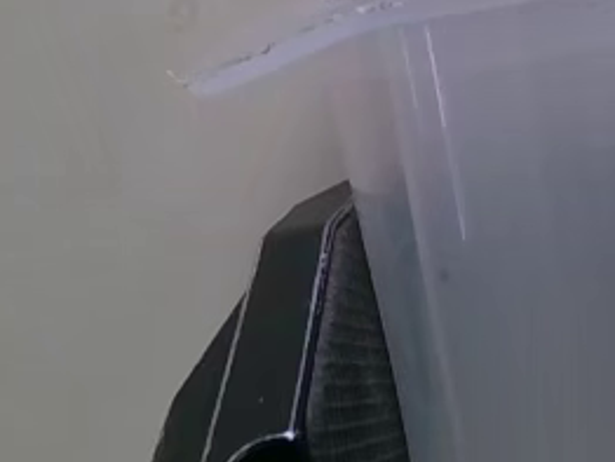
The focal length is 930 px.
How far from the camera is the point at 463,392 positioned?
0.082m

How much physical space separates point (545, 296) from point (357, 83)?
0.024 m

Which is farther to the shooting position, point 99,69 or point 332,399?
point 99,69

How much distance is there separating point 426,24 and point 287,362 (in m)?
0.028

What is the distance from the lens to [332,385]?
7.0cm

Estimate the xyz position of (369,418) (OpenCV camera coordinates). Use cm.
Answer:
(0.5, 1.5, 7.7)

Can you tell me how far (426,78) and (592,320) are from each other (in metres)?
0.026

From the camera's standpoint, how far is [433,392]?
8.3 cm

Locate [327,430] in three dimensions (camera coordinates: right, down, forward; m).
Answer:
(0.002, 0.014, 0.068)

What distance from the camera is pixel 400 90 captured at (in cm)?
7.6

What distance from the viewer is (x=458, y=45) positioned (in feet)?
0.240

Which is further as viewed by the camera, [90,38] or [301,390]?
[90,38]

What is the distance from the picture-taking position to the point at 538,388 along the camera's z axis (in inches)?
3.20

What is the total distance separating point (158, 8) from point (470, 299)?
5.1cm

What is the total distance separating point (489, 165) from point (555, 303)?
14mm

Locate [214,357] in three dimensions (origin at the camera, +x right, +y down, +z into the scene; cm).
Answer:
(-0.7, 0.9, 7.3)

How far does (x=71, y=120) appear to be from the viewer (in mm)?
112

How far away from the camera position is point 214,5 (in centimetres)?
10.3

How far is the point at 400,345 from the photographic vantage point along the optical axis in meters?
0.084
